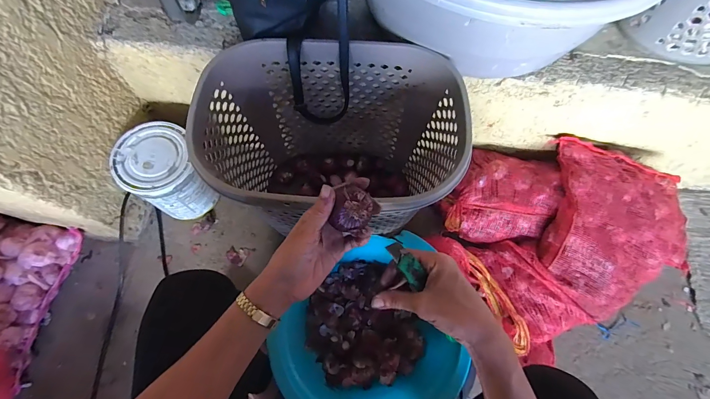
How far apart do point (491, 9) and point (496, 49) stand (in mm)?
110

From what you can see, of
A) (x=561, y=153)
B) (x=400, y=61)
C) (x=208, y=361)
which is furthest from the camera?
(x=561, y=153)

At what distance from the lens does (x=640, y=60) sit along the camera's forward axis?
0.679 metres

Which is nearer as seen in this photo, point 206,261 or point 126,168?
point 126,168

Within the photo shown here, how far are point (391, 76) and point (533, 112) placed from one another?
1.109 feet

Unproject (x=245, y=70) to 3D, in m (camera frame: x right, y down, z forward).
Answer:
(-0.203, -0.239, 0.612)

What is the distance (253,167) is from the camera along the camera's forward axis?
2.567 ft

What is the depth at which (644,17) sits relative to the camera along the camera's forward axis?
2.082ft

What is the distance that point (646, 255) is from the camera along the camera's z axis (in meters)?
0.716

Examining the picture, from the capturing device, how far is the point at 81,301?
78.9cm

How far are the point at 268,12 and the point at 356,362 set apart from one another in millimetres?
725

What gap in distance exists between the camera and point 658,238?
71.4 cm

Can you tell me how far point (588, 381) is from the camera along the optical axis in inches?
30.13

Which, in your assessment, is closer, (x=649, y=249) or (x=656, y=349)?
(x=649, y=249)

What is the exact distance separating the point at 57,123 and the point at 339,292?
64.8 cm

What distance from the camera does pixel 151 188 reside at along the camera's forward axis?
692 millimetres

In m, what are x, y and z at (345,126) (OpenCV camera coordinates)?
(-0.023, -0.182, 0.823)

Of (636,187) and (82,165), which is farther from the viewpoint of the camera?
(636,187)

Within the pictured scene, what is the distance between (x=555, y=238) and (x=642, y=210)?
193mm

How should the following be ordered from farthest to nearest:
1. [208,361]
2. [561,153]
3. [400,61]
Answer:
[561,153] → [400,61] → [208,361]

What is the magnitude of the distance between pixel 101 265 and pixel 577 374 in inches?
46.25

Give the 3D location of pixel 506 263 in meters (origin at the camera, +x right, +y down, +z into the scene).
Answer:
(0.374, 0.158, 0.811)

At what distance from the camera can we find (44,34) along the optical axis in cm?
55.1
